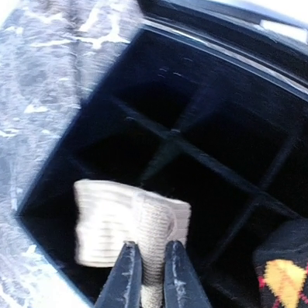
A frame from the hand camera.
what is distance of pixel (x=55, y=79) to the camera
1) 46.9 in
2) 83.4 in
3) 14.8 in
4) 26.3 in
3) 14.8 in
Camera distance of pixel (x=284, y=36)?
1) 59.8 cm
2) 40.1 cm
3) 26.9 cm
3) 26.9 cm
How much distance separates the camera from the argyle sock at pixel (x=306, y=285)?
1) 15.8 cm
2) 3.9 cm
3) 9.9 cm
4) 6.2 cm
1) 15.8 cm
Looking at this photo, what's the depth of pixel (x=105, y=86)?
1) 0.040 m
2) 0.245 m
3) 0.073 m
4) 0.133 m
2) 0.245 m
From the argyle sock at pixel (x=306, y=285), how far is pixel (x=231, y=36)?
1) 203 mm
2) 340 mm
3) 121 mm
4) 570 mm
1) 203 mm
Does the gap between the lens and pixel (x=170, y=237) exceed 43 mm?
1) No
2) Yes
2) Yes
